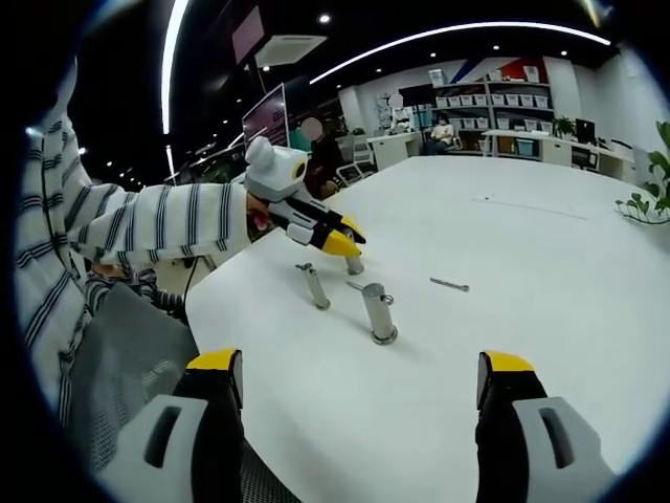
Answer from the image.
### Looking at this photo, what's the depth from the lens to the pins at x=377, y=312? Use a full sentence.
Looking through the camera, the pins at x=377, y=312 are about 7.4 in away.

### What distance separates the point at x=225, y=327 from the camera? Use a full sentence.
The camera sees the point at x=225, y=327 at a depth of 11.3 in.

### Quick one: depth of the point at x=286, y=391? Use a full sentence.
The distance between the lens and the point at x=286, y=391 is 7.2 in.

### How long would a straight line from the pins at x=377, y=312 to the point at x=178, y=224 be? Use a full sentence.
The segment joining the pins at x=377, y=312 and the point at x=178, y=224 has a length of 11.3 in.

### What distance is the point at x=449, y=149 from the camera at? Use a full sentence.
Along the camera's viewing axis, the point at x=449, y=149 is 143.4 in out.

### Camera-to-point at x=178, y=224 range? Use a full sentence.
In this image, the depth of the point at x=178, y=224 is roughly 9.5 in.

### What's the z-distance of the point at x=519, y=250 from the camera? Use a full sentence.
From where the picture was taken, the point at x=519, y=250 is about 10.2 in away.

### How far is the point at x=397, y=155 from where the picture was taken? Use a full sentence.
The estimated depth of the point at x=397, y=155 from the camera is 130.4 in.

